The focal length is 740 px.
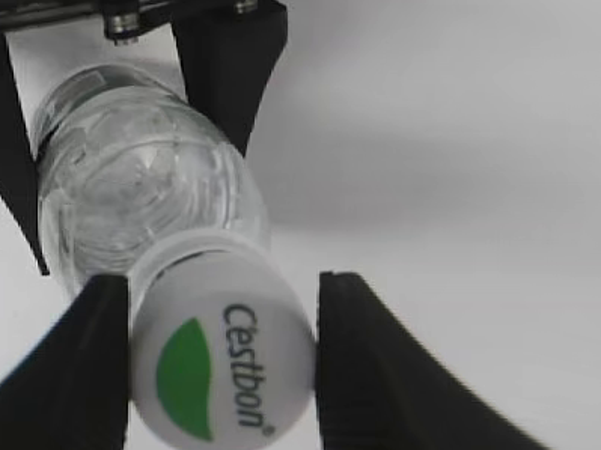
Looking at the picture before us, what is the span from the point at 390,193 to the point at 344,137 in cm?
3.0

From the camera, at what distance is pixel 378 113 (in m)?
0.296

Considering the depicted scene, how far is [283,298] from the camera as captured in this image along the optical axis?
12.0 cm

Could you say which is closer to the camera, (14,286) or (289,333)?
(289,333)

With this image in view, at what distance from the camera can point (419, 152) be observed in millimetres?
303

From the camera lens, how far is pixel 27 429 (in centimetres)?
7.6

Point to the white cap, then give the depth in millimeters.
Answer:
(202,373), 117 millimeters

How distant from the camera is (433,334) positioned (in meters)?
0.321

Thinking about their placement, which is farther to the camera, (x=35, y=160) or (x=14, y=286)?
(x=14, y=286)

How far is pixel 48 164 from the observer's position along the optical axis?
0.590 feet

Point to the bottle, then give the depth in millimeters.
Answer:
[143,182], 169 millimeters

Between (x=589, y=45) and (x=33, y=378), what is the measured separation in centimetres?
27.8

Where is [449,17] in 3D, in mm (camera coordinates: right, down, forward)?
(58, -82, 293)

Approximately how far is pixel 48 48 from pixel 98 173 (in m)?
0.124

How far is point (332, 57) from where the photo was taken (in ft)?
0.946

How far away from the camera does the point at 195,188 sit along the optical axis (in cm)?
17.1

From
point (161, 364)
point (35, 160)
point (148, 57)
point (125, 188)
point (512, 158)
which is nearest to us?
point (161, 364)

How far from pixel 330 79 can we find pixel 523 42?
0.078 m

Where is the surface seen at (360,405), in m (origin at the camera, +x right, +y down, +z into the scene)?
(0.007, 0.022, 0.094)
